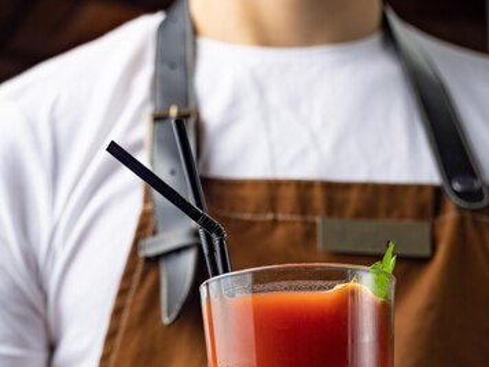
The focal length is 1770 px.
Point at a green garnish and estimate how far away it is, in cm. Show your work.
Position in the image: (383, 272)
Endpoints: (378, 296), (390, 241)
Span in the image = √((390 - 378)² + (296 - 241)²) = 56 px
Real span ≈ 2.3 cm
Distance = focal length · real span / span in the image = 1770 · 2.3 / 56 = 72.7 cm
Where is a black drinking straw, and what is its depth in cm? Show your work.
Position in the image: (195, 190)
Endpoints: (177, 118), (214, 274)
Span in the image = √((214 - 177)² + (274 - 118)²) = 160 px
Real span ≈ 6.8 cm
Distance = focal length · real span / span in the image = 1770 · 6.8 / 160 = 75.2 cm
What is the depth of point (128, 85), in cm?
98.7
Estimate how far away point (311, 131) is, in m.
0.993
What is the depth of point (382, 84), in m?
1.029
